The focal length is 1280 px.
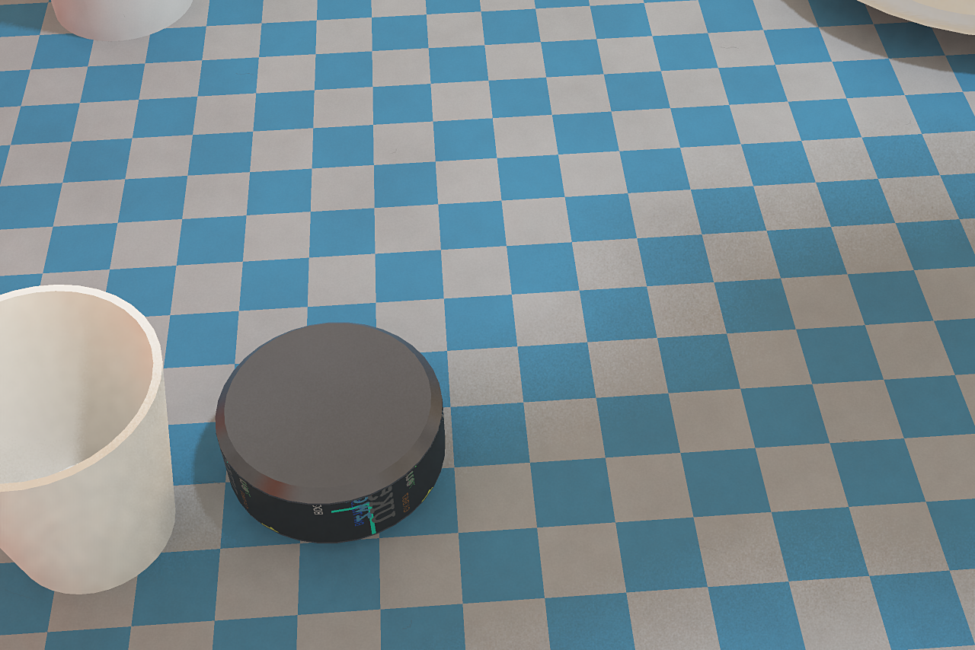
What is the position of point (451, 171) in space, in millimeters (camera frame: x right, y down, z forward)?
(-17, -73, 609)

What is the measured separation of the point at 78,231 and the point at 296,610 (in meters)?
0.23

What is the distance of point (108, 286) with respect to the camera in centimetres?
56.4

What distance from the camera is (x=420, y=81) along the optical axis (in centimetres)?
65.4

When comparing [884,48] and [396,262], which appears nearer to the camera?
[396,262]

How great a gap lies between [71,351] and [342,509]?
11.4 cm

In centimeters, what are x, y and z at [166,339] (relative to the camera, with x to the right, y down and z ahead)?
(-13.6, 0.6, 54.4)

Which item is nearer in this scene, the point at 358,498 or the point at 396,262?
the point at 358,498

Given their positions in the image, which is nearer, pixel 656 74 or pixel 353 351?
pixel 353 351

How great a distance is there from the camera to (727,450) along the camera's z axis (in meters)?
0.50

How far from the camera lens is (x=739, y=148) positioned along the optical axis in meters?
0.62

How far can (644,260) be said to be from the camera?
1.868 ft

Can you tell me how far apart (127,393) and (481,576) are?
14.6cm

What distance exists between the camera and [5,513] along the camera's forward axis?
40.4 cm

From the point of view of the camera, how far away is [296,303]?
0.56 meters

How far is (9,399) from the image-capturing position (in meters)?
0.46

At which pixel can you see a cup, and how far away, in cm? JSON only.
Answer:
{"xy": [65, 418], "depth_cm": 48.2}

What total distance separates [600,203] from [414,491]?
187 millimetres
